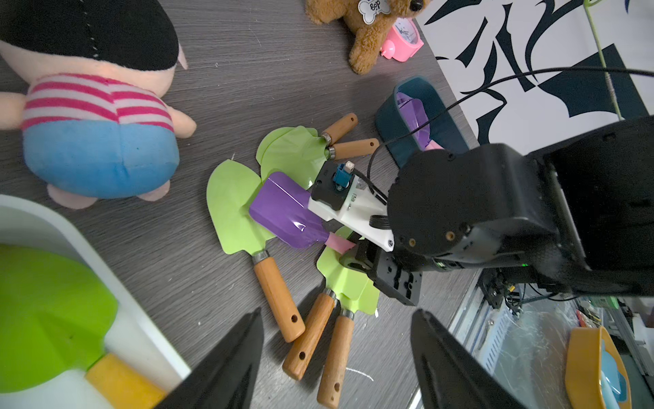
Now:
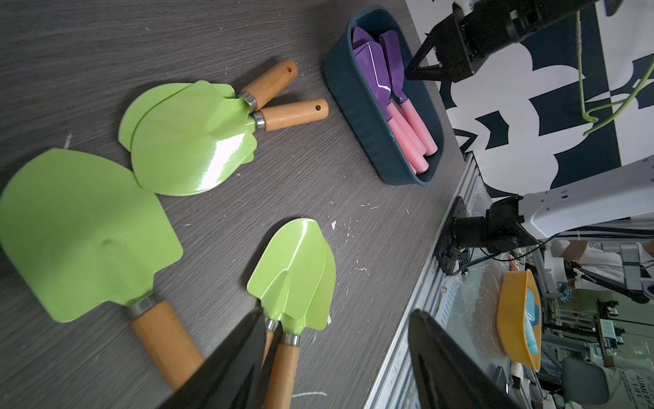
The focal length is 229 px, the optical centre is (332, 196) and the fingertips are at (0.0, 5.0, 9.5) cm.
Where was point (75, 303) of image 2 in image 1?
[231, 245]
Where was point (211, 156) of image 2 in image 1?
[303, 170]
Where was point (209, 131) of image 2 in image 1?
[303, 154]
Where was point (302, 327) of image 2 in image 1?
[356, 308]
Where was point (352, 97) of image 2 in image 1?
[396, 138]
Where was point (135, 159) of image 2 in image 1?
[262, 169]
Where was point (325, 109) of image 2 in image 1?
[376, 145]
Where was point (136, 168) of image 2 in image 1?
[262, 174]
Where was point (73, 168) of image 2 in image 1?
[236, 170]
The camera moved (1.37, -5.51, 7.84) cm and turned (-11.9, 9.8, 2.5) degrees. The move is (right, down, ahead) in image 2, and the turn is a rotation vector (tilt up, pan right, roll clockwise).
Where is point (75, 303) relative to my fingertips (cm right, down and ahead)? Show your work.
Same point in image 1: (231, 245)
Lens distortion: small
Corrected for the turn = (231, 245) rotated by (11.9, -9.8, -2.5) degrees = (185, 204)
Parallax in x = 185 - 75 = 110 px
Pixels from centre = 185 - 332 = -147 px
Depth = (focal length × move right - pixels from centre × move ahead) / parallax = (229 × 1.37 - (-147) × 7.84) / 110 = (313.73 - (-1152.48)) / 110 = 1466.21 / 110 = 13.3 cm
Right of the camera ≈ -15.0 cm
Down from the camera ≈ 5.9 cm
Offset = (right, down, depth) - fingertips = (-15.0, 5.9, 13.3) - (0.0, 5.0, 9.5) = (-15.0, 0.9, 3.8) cm
Between the fingers? no
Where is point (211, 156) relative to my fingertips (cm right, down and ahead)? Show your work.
Same point in image 1: (303, 170)
Lens distortion: small
Corrected for the turn = (303, 170) rotated by (11.9, -9.8, -2.5) degrees = (257, 120)
Parallax in x = 257 - 211 = 46 px
Pixels from centre = 257 - 332 = -75 px
Depth = (focal length × move right - pixels from centre × move ahead) / parallax = (229 × 1.37 - (-75) × 7.84) / 46 = (313.73 - (-588)) / 46 = 901.73 / 46 = 19.6 cm
Right of the camera = (x - centre x) × depth / focal length = (211 - 332) × 19.6 / 229 = -10.4 cm
Down from the camera = (y - centre y) × depth / focal length = (156 - 196) × 19.6 / 229 = -3.4 cm
Offset = (right, down, depth) - fingertips = (-10.4, -3.4, 19.6) - (0.0, 5.0, 9.5) = (-10.4, -8.4, 10.1) cm
Between the fingers? no
